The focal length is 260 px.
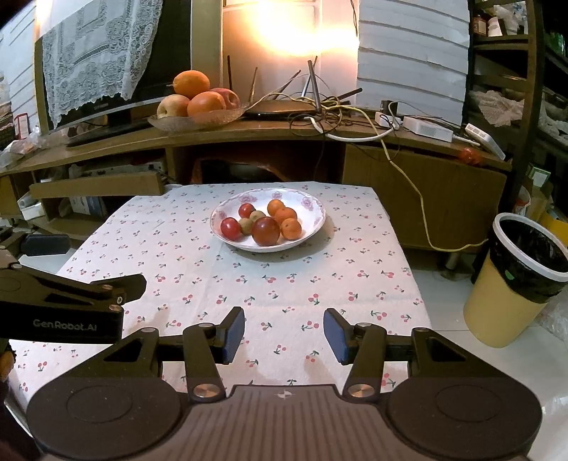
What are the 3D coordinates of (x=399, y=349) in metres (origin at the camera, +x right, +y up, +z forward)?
(0.040, -0.035, 0.083)

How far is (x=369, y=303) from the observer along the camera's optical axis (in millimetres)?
298

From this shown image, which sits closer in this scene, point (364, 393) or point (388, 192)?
point (364, 393)

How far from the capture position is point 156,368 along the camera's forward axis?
63mm

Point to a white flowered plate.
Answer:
[312, 227]

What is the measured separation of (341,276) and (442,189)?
38.9 centimetres

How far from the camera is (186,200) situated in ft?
1.76

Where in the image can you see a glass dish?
[199, 121]

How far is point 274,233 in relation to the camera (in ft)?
1.22

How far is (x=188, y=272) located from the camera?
0.35 meters

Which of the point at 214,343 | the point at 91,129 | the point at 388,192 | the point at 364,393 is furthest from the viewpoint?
the point at 91,129

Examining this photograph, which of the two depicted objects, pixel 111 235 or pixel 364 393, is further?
pixel 111 235

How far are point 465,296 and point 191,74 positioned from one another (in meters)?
0.96

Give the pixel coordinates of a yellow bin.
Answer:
(515, 284)

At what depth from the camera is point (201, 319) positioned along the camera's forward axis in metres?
0.29

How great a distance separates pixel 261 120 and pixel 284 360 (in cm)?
56.2

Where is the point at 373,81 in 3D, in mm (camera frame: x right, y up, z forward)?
(279, 540, 685)

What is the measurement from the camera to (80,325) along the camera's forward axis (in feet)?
0.30

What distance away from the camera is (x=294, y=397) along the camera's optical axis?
5.4 centimetres

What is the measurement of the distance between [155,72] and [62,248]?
70.7 centimetres

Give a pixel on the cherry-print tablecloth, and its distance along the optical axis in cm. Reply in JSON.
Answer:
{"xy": [284, 284], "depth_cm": 33.3}
